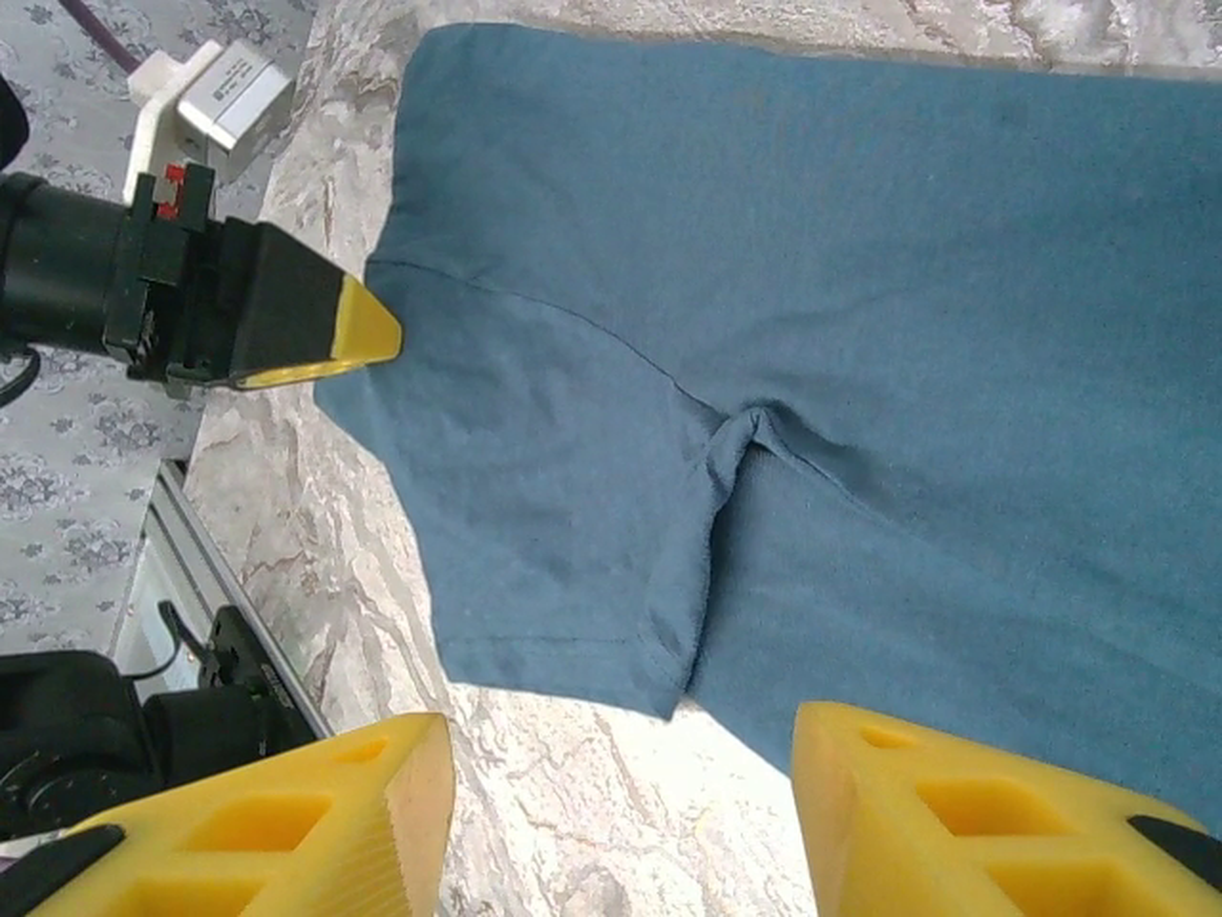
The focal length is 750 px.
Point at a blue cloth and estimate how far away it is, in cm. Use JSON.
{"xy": [804, 386], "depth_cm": 24.1}
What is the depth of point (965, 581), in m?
0.20
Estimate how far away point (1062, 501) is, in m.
0.19
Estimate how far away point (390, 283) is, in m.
0.40
